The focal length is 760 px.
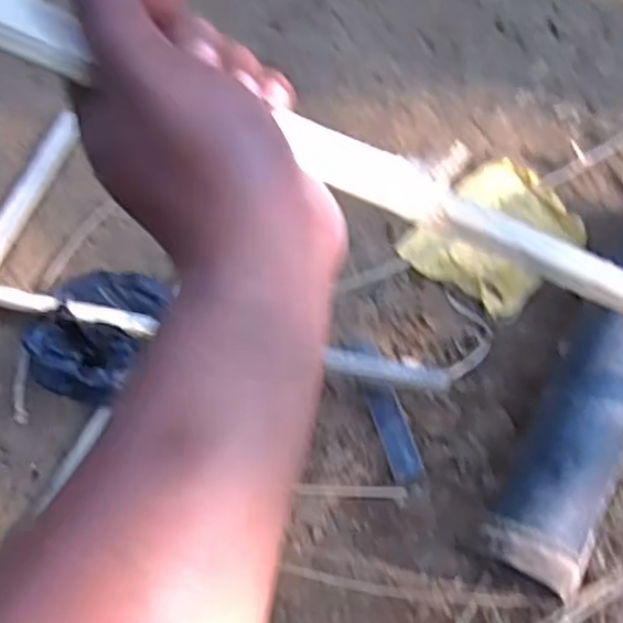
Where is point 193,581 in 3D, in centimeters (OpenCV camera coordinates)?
(-3.6, 8.2, 22.9)

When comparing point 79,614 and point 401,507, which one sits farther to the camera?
point 401,507

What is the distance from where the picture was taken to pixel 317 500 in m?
0.788

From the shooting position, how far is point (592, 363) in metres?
0.730

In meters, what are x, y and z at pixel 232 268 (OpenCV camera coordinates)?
(-0.025, -0.014, 0.243)

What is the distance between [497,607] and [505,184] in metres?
0.498

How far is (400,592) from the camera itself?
0.755 meters

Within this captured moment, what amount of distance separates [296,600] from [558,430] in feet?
1.007

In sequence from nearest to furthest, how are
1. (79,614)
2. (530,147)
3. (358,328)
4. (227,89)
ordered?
1. (79,614)
2. (227,89)
3. (358,328)
4. (530,147)

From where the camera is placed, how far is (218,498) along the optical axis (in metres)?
0.235

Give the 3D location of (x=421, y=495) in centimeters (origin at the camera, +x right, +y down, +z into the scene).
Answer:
(11.5, 19.2, 78.9)

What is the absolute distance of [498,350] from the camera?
0.861m

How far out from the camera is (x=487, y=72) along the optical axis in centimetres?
105.5

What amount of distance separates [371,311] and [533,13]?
52.9 cm

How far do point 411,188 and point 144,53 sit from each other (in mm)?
134

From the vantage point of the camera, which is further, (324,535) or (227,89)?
(324,535)

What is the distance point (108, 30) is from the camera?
0.243 meters

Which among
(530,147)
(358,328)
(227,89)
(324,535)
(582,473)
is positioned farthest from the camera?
(530,147)

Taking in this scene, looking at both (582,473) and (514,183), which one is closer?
(582,473)

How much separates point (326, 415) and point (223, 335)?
1.980ft

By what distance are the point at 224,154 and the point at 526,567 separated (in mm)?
549

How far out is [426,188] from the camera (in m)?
0.333

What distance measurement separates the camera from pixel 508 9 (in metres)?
1.106
